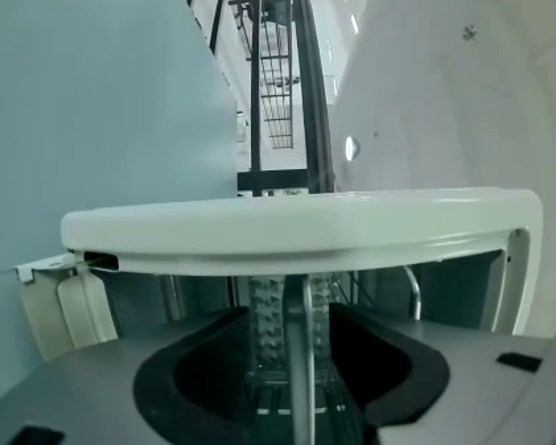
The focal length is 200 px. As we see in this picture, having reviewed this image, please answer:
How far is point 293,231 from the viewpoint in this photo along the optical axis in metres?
0.07

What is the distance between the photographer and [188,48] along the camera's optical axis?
0.704ft

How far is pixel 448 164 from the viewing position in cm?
238.0

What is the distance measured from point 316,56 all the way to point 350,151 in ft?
12.89

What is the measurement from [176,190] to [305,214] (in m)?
0.21

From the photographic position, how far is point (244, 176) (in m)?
0.57

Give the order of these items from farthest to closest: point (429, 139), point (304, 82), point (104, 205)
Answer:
point (429, 139)
point (304, 82)
point (104, 205)

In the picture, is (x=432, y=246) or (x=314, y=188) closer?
(x=432, y=246)

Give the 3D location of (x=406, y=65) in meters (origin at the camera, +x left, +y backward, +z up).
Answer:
(-1.987, -2.219, 2.444)

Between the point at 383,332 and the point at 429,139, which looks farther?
the point at 429,139

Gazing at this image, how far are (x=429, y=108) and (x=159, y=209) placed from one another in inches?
150.03

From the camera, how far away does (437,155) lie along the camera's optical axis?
8.323 ft

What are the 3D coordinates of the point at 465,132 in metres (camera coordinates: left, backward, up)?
(-2.596, -1.940, 1.212)

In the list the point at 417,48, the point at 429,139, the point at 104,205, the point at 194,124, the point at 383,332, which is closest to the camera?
the point at 383,332

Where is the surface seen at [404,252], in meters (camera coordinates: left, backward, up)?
(-0.052, -0.073, -0.013)

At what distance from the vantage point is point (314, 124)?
1.840 ft

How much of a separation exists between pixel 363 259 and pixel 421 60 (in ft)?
12.18

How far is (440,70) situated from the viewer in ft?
6.17

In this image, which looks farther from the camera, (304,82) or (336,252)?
(304,82)

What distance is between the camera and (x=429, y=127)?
8.272 feet

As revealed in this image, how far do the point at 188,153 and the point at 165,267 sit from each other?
0.23 meters

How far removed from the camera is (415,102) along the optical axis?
101.87 inches

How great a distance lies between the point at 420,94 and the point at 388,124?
0.99m
